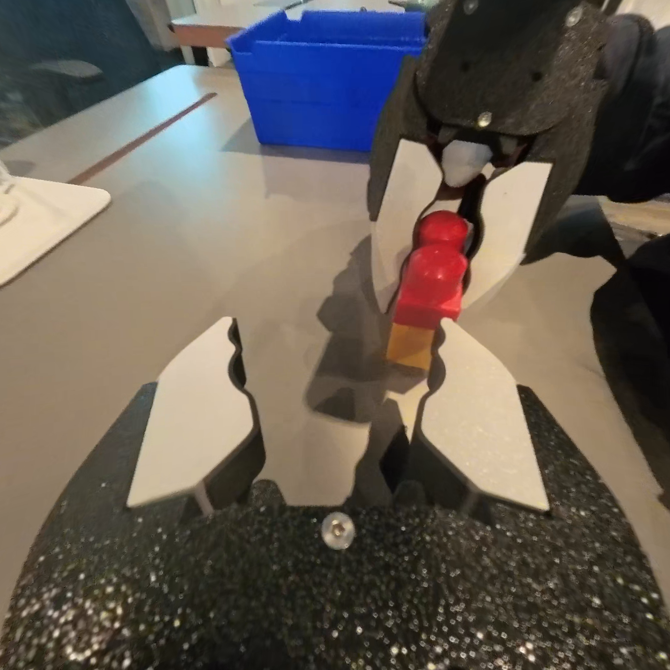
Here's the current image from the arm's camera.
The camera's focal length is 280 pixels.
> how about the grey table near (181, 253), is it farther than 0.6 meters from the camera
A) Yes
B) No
B
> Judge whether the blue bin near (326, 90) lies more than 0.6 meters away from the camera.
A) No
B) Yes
A
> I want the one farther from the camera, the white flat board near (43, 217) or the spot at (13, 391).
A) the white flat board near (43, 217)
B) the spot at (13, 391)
A
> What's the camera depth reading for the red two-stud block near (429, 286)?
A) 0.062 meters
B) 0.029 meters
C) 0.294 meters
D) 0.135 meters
D
